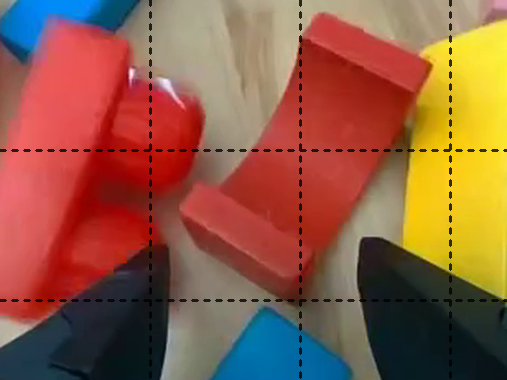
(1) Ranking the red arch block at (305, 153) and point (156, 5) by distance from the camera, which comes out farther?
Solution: Point (156, 5).
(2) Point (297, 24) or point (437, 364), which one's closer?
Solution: Point (437, 364).
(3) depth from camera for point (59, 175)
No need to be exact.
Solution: 0.11 metres.
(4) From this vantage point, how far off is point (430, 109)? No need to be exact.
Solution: 0.13 metres.
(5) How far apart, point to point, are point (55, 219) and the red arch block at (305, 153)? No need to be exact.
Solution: 0.06 metres.
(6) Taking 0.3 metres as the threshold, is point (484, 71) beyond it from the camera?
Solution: No.
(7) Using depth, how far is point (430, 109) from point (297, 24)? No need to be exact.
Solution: 0.05 metres.
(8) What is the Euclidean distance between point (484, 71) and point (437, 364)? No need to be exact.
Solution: 0.07 metres.
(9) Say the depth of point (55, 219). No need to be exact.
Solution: 0.11 metres.
